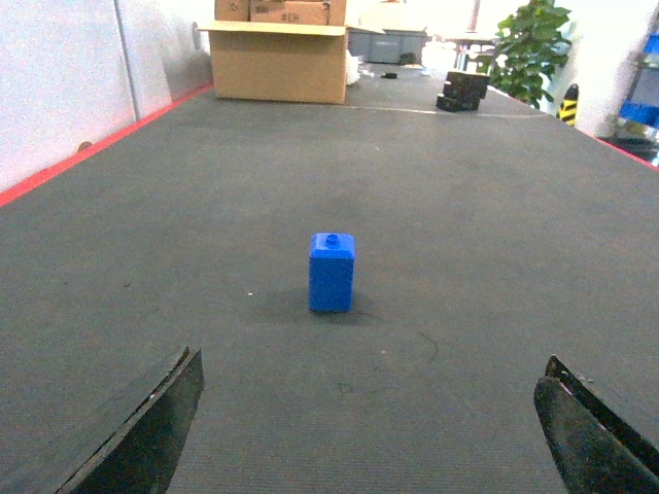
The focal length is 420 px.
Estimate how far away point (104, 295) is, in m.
0.465
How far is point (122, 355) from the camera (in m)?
0.388
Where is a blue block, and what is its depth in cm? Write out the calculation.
Pixel: (333, 249)
Edge pixels: (330, 311), (333, 234)
Apparent span = √((333 - 330)² + (311 - 234)²) = 77 px
True span ≈ 8.3 cm
Depth = focal length × true span / apparent span = 420 × 8.3 / 77 = 45.3 cm
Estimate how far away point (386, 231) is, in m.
0.632
